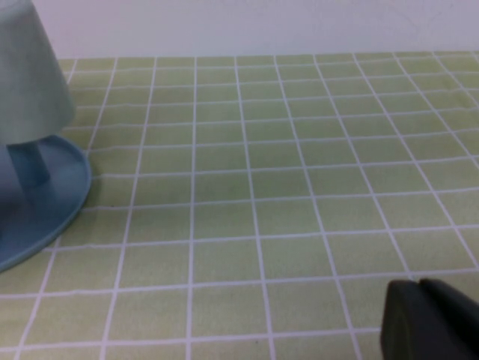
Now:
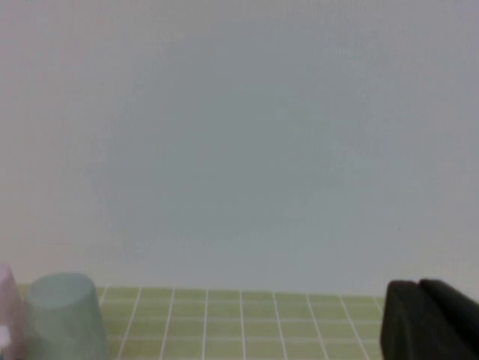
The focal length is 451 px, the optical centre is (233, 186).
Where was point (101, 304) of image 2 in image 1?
[71, 74]
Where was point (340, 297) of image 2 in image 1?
[353, 56]
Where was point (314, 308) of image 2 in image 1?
[323, 69]
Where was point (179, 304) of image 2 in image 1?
[165, 72]
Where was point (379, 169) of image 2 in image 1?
out of view
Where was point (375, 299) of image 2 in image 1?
[394, 53]
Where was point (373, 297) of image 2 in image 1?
[391, 52]
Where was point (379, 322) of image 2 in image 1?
[398, 76]
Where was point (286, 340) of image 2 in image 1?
[290, 100]
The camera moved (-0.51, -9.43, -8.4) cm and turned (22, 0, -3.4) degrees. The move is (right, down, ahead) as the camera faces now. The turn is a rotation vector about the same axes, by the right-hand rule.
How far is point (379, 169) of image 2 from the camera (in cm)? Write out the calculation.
Match in image 1: out of view, so can't triangulate
Depth ≈ 61.4 cm
